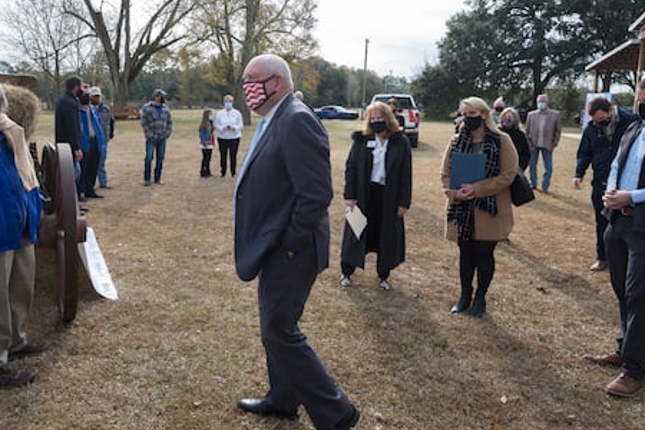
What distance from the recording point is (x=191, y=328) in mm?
4071

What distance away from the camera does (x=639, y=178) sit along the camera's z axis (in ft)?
10.3

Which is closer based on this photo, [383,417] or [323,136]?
[323,136]

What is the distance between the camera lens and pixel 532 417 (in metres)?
3.09

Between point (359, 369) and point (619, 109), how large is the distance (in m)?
3.95

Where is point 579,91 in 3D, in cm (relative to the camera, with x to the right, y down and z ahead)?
(2115, -1021, 4332)

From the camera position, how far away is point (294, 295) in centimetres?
242

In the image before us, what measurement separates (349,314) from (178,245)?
2.85 m

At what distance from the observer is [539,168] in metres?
15.2

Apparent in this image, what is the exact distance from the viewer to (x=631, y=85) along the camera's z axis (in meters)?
39.8

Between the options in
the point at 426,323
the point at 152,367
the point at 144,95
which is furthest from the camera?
the point at 144,95

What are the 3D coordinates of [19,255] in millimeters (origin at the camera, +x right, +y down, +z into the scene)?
(-1841, 247, 3188)

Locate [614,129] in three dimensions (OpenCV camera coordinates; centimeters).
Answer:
(294, -86, 531)

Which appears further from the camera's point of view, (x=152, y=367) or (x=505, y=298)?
(x=505, y=298)

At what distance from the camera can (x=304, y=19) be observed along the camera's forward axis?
32.2 metres

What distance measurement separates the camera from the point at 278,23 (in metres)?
32.4

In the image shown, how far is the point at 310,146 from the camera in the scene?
2.29 meters

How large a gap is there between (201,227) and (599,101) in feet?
16.9

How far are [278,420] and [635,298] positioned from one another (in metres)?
2.23

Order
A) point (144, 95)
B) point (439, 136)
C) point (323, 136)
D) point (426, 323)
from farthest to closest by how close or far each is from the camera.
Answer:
point (144, 95)
point (439, 136)
point (426, 323)
point (323, 136)

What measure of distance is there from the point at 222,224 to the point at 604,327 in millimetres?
5086

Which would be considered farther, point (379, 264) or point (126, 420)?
point (379, 264)

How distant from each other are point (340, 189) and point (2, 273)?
8.78m
